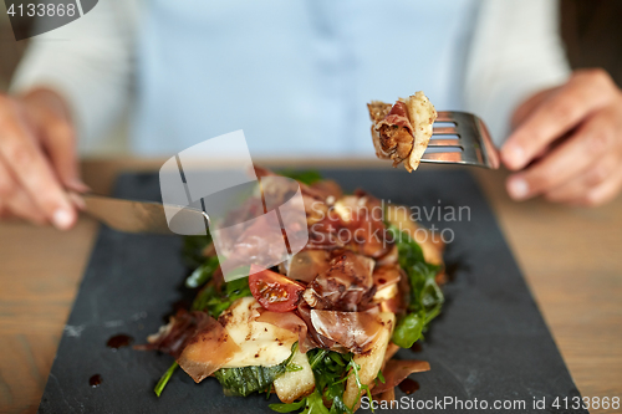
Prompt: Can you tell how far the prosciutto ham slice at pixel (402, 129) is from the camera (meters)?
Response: about 0.331 m

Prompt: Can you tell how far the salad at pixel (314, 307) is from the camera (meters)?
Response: about 0.364 m

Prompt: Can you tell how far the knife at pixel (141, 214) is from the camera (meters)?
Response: about 0.404 m

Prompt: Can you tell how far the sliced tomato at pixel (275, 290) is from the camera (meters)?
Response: about 0.367 m

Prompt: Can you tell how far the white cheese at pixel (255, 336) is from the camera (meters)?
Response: about 0.359 m

